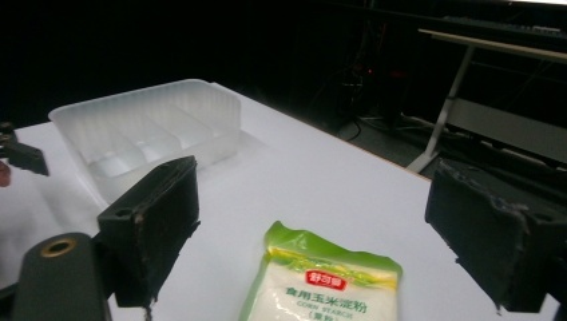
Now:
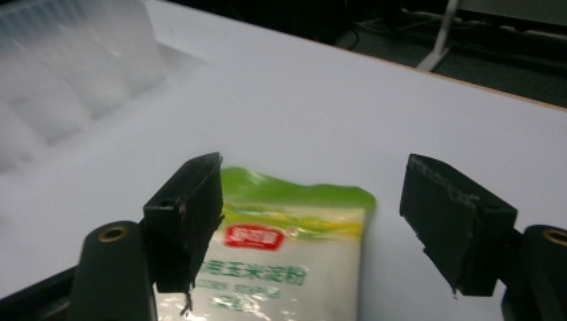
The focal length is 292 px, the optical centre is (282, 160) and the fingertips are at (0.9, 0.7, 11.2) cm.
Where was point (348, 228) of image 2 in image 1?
[388, 282]
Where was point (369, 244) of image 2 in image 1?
[401, 297]
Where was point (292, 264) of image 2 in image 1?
[356, 299]
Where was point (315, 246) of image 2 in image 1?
[368, 291]
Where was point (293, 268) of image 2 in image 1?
[357, 302]
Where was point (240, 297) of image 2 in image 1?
[327, 315]
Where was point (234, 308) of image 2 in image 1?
out of view
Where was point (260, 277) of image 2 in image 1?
[337, 305]
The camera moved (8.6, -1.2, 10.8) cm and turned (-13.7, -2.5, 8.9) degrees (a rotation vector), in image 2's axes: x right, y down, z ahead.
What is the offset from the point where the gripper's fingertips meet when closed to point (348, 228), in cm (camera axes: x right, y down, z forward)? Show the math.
Same point in image 1: (388, 282)
Lens distortion: small
Corrected for the turn = (388, 282) rotated by (13.7, 2.5, -8.9) degrees = (407, 190)
Disparity in x = 407 - 348 = 59 px
Pixels from centre = 407 - 282 = 125 px
Depth = (focal length × move right - pixels from centre × move ahead) / disparity = (292 × 8.6 - 125 × 10.8) / 59 = (2511.2 - 1350) / 59 = 1161.2 / 59 = 19.7 cm
Right of the camera = (x - centre x) × depth / focal length = (348 - 282) × 19.7 / 292 = 4.5 cm
Down from the camera = (y - centre y) × depth / focal length = (228 - 160) × 19.7 / 292 = 4.6 cm
From the fingertips = (right, down, depth) - fingertips = (4.5, 4.6, 19.7) - (0.9, 0.7, 11.2) = (3.6, 3.9, 8.5) cm
Between the fingers? no
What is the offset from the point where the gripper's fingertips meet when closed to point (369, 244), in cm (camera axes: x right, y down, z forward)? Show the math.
Same point in image 1: (401, 297)
Lens distortion: small
Corrected for the turn = (401, 297) rotated by (13.7, 2.5, -8.9) degrees = (421, 202)
Disparity in x = 421 - 369 = 52 px
Pixels from centre = 421 - 282 = 139 px
Depth = (focal length × move right - pixels from centre × move ahead) / disparity = (292 × 8.6 - 139 × 10.8) / 52 = (2511.2 - 1501.2) / 52 = 1010 / 52 = 19.4 cm
Right of the camera = (x - centre x) × depth / focal length = (369 - 282) × 19.4 / 292 = 5.8 cm
Down from the camera = (y - centre y) × depth / focal length = (244 - 160) × 19.4 / 292 = 5.6 cm
From the fingertips = (right, down, depth) - fingertips = (5.8, 5.6, 19.4) - (0.9, 0.7, 11.2) = (4.9, 4.9, 8.2) cm
Between the fingers? no
